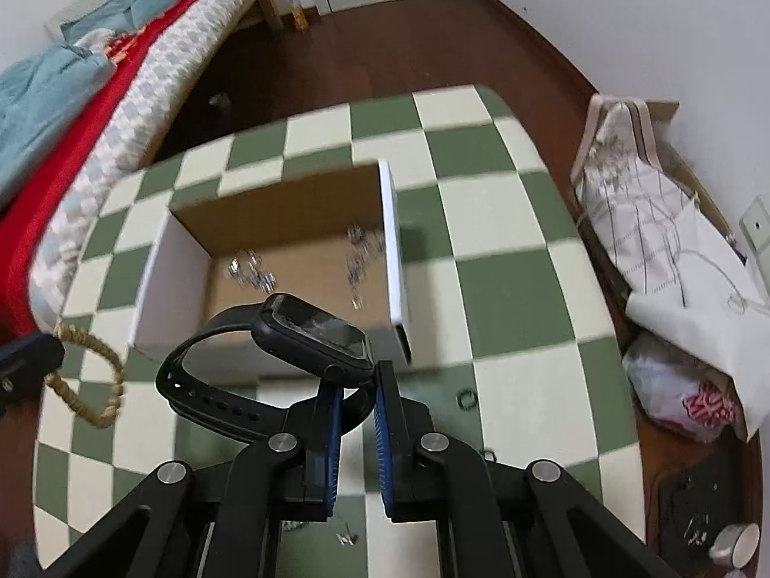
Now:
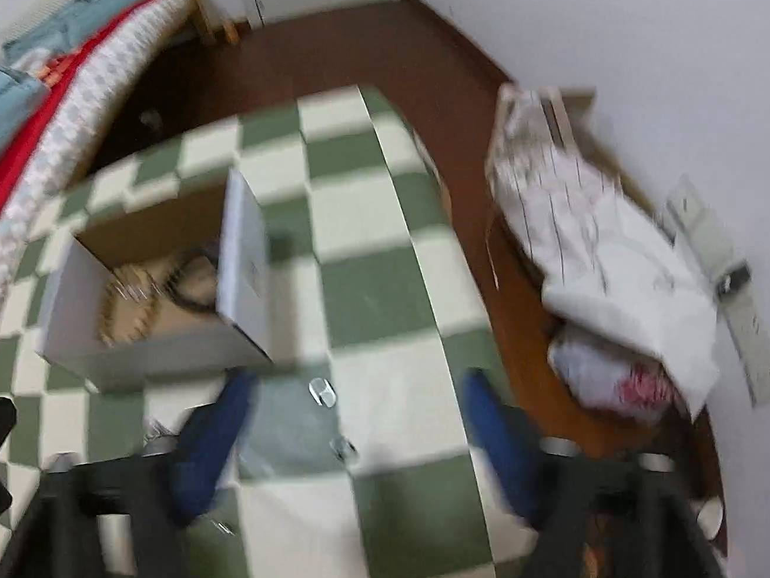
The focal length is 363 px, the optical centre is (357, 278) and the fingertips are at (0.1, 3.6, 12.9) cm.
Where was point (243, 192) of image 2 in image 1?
[389, 177]
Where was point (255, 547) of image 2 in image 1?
[374, 558]
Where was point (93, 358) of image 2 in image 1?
[196, 350]
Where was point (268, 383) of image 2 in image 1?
[405, 384]
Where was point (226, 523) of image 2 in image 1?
[347, 533]
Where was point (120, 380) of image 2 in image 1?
[227, 375]
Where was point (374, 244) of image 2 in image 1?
[510, 243]
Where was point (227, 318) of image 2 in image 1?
[393, 313]
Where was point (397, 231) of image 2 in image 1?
[531, 232]
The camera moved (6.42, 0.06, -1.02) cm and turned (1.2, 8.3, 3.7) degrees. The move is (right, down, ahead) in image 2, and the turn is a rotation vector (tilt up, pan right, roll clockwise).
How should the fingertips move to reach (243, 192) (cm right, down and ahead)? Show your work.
In image 1: (389, 177)
Lens distortion: too large to triangulate
Depth by eye ≈ 24.1 cm
Right of the camera ≈ -8.0 cm
Down from the camera ≈ -6.1 cm
From the fingertips = (right, down, depth) − fingertips = (-8.0, -6.1, 24.1) − (0.1, 3.6, 12.9) = (-8.1, -9.7, 11.2) cm
Between the fingers? no
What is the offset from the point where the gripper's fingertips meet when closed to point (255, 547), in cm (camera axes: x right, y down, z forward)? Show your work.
In image 1: (374, 558)
Lens distortion: too large to triangulate
Depth by eye ≈ 18.1 cm
Right of the camera ≈ -6.7 cm
Down from the camera ≈ 17.5 cm
From the fingertips = (right, down, depth) − fingertips = (-6.7, 17.5, 18.1) − (0.1, 3.6, 12.9) = (-6.8, 13.9, 5.2) cm
Between the fingers? no
